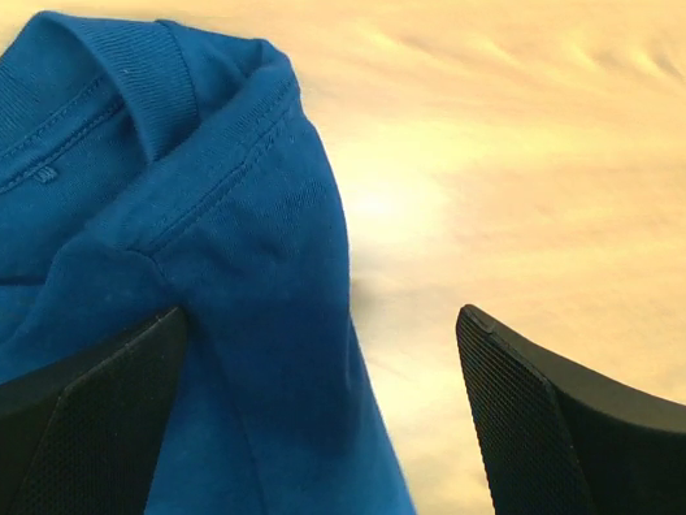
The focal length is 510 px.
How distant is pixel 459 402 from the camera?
0.643 feet

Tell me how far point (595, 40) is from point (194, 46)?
0.513ft

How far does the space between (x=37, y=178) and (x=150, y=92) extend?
3.6cm

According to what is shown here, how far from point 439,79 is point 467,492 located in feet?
0.519

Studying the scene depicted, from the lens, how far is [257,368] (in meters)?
0.149

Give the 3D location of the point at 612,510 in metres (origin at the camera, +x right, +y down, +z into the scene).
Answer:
(0.035, 0.033, 0.065)

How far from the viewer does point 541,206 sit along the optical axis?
7.83 inches

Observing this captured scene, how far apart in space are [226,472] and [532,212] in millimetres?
143

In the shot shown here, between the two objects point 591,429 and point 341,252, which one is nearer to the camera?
point 591,429

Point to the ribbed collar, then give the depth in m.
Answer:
[116, 76], 0.125 m

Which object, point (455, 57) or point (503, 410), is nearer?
point (503, 410)

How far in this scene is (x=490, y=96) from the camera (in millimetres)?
184

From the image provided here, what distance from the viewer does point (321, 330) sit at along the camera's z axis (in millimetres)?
153

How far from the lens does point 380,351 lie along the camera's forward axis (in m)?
0.180

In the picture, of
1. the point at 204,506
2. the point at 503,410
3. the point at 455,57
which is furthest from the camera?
the point at 455,57

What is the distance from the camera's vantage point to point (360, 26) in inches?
6.37

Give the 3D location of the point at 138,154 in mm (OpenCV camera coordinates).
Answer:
(-55, -28, 137)

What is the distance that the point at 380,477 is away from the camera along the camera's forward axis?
6.78 inches
